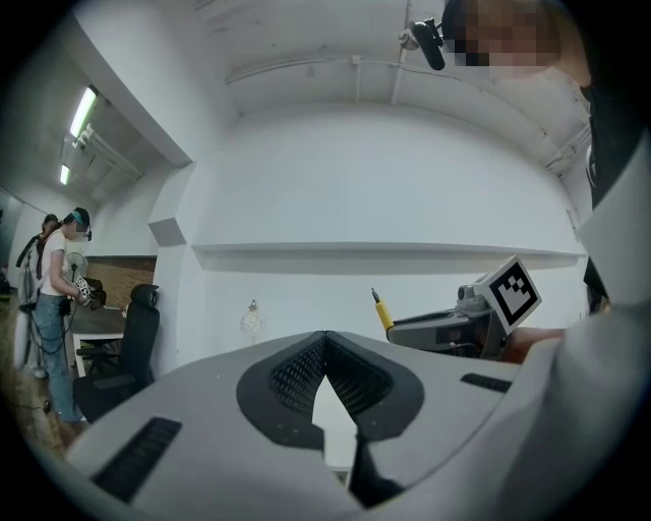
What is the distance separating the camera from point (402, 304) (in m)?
0.829

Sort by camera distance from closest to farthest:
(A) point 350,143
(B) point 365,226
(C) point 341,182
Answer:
(B) point 365,226
(C) point 341,182
(A) point 350,143

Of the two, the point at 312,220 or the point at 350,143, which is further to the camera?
the point at 350,143

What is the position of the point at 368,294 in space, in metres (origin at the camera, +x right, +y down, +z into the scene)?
(0.261, 0.211, 0.862)

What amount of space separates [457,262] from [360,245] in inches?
28.24

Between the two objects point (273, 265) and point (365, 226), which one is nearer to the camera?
point (365, 226)

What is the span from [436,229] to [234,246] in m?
1.226

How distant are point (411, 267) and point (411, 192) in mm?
460

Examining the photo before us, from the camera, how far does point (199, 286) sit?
0.938m

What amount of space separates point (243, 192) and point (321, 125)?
865 mm

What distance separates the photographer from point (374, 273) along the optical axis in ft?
2.916

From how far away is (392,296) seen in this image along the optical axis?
2.778 feet

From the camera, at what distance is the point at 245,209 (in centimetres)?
88.6

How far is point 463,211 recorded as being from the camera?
768mm

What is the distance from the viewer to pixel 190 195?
828 mm

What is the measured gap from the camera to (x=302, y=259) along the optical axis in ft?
3.094

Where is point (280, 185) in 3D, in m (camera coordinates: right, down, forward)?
(-0.279, -0.467, 0.906)
